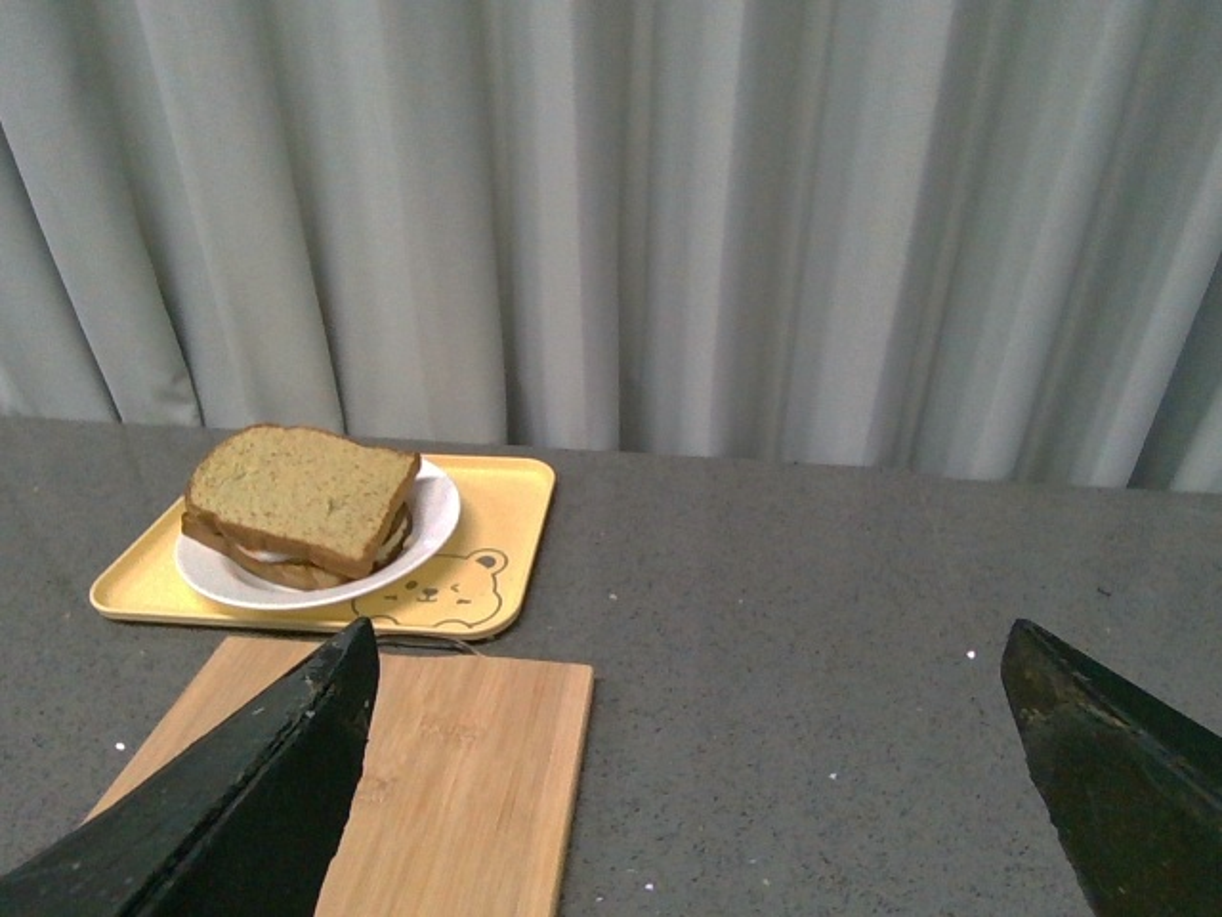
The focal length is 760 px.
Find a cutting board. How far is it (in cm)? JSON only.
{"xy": [461, 816], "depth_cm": 36.8}
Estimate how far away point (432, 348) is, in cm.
69.0
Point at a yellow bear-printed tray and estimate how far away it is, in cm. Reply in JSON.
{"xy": [464, 593], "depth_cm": 54.8}
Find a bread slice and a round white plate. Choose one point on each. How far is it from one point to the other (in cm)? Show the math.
Bread slice: pixel (308, 495), depth: about 52.2 cm
Round white plate: pixel (210, 572), depth: about 52.2 cm
Difference across the image: about 8.6 cm
Depth difference = 52.2 - 52.2 = 0.0 cm
Total distance = sqrt(difference across the image^2 + depth difference^2) = sqrt(8.6^2 + 0.0^2) = 8.6 cm
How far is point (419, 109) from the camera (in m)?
0.584
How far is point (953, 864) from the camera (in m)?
0.371
